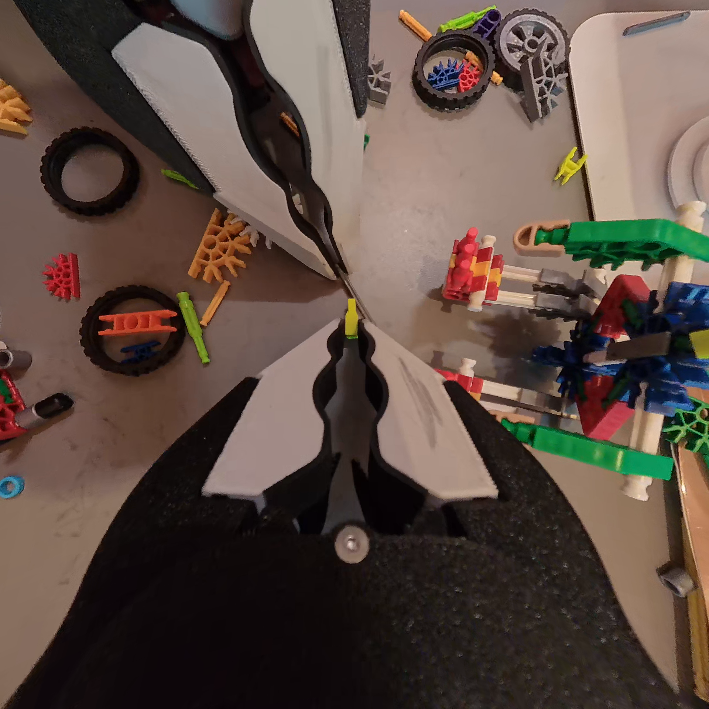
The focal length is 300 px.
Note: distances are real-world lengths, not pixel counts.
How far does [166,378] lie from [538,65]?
0.259 m

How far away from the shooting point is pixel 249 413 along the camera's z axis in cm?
8.3

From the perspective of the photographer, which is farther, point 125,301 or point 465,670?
point 125,301

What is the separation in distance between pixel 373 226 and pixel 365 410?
0.100 meters

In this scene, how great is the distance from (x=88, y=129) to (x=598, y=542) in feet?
1.102

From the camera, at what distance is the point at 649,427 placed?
81 mm

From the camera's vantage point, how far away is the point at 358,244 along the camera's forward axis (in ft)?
0.531

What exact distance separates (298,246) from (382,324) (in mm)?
58

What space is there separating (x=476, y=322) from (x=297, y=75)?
12.8 centimetres

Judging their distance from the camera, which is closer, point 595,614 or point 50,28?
point 595,614

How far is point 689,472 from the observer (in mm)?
148

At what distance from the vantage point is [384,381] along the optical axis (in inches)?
3.78

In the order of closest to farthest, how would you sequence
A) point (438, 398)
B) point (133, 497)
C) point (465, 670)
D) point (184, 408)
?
point (465, 670) → point (133, 497) → point (438, 398) → point (184, 408)

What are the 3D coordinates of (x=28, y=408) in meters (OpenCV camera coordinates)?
(-0.150, 0.025, 0.137)

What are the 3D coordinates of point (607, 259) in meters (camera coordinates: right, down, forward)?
(0.082, -0.031, 0.096)

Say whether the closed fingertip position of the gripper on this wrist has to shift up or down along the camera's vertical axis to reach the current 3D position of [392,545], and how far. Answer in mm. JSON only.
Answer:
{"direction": "down", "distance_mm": 48}

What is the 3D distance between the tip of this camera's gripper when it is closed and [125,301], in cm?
11.9

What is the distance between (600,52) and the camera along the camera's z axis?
0.176 metres

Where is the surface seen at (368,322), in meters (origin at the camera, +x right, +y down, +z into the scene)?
(0.006, -0.014, 0.131)

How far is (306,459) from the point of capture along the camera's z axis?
2.76 inches

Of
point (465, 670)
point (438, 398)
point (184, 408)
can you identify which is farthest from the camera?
point (184, 408)

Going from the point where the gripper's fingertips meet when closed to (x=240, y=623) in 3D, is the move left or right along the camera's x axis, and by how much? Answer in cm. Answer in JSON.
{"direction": "left", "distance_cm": 1.7}

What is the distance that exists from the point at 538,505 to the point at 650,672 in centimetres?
2.4

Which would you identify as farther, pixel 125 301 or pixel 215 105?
pixel 125 301

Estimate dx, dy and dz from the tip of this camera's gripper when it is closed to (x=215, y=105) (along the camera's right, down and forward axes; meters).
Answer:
(-0.044, -0.063, -0.059)

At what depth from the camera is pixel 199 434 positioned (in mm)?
76

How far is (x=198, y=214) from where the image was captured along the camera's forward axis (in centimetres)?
15.9
